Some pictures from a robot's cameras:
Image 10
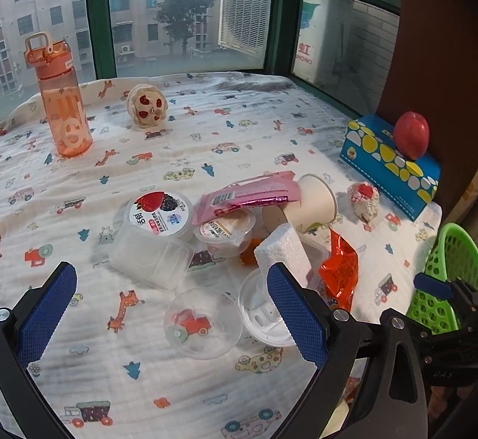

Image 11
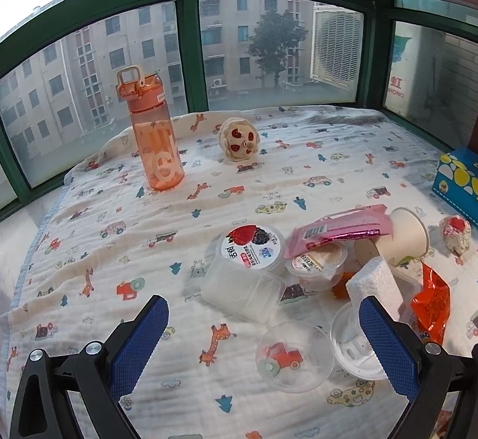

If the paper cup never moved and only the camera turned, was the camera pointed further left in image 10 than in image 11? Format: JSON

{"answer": "no"}

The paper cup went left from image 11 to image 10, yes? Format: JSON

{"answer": "yes"}

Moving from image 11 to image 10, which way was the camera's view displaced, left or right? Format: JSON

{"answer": "right"}

